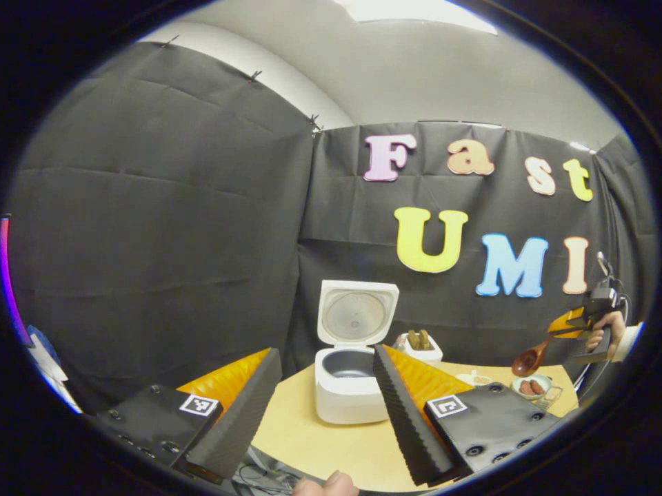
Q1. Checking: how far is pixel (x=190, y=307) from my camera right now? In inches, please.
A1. 27.0 in

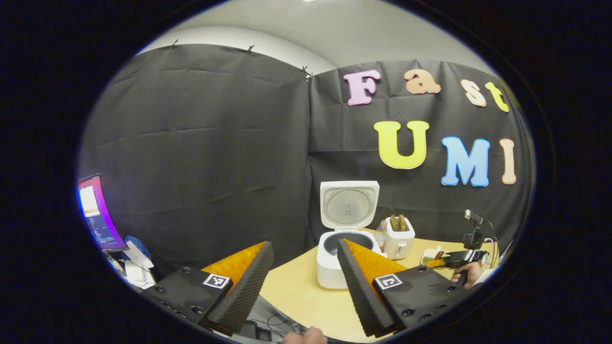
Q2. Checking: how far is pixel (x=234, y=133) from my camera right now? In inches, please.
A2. 30.6 in

